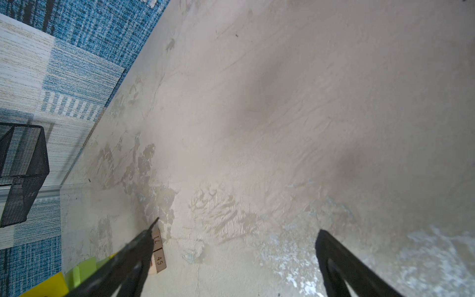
range to the tower located at x=159, y=261 from gripper tips: 20.1 centimeters
